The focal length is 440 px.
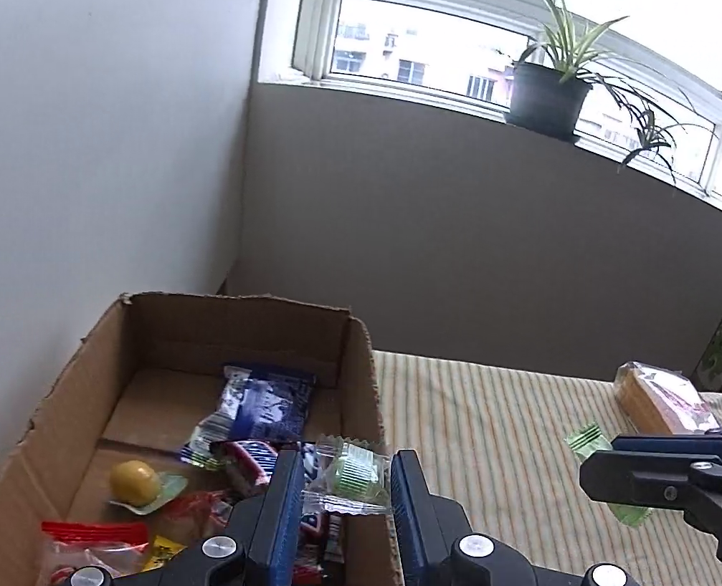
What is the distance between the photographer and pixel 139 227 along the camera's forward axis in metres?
0.365

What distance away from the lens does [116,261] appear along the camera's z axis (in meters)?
0.327

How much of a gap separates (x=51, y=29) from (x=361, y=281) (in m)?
0.658

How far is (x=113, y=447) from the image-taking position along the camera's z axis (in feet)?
0.740

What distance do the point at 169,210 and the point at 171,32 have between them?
187 mm

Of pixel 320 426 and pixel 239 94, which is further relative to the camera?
pixel 239 94

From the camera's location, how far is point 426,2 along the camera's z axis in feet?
3.878

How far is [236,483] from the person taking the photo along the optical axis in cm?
19.2

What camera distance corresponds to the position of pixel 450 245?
760 mm

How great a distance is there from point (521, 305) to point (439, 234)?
0.220m

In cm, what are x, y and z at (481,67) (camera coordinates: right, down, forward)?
(40.0, -76.3, 130.4)

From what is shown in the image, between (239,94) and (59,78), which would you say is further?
(239,94)

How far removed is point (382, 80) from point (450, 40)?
0.269 m

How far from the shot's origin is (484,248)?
0.761 meters

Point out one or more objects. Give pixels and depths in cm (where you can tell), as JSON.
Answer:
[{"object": "small clear-wrapped green candy", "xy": [354, 473]}, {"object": "open cardboard box", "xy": [373, 433]}, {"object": "blue packet", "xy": [270, 407], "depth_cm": 25.6}, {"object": "potted plant", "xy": [550, 89], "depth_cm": 63.9}]

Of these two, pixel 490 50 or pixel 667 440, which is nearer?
pixel 667 440

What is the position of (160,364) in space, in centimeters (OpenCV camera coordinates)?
(-14.6, 4.9, 29.4)

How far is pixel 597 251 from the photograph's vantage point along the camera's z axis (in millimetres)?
755
